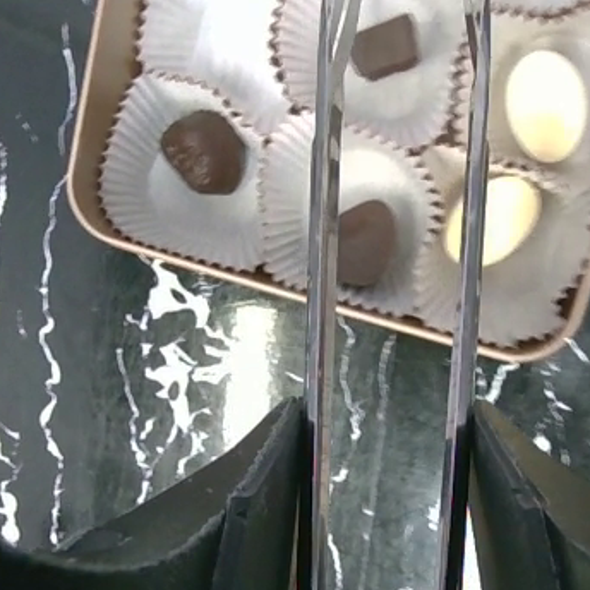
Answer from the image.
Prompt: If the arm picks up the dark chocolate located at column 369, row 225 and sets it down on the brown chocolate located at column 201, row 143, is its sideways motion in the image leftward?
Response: yes

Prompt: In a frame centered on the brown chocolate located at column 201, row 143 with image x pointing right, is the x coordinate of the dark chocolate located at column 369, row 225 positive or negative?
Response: positive

